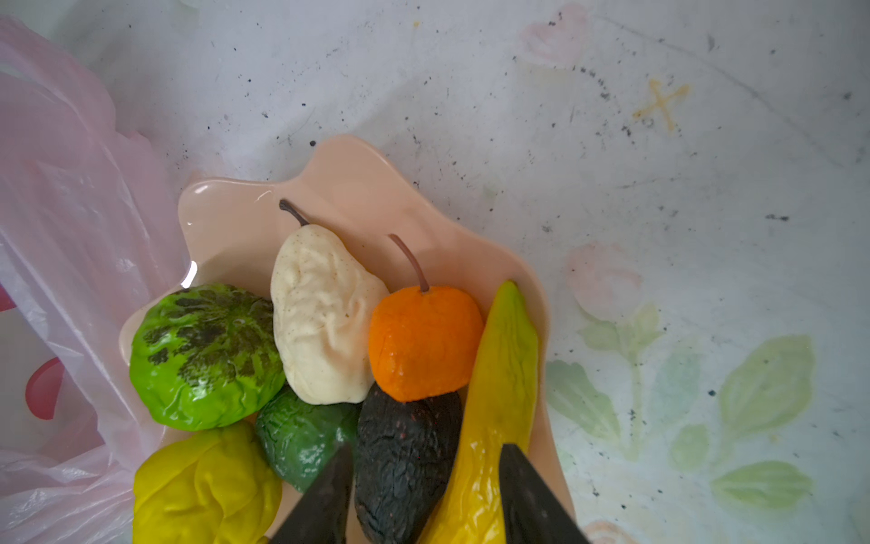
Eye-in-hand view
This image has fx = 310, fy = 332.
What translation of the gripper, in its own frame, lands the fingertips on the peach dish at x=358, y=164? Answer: 2.9 cm to the left, 7.2 cm up and 8.8 cm forward
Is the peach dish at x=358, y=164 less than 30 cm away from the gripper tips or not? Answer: yes
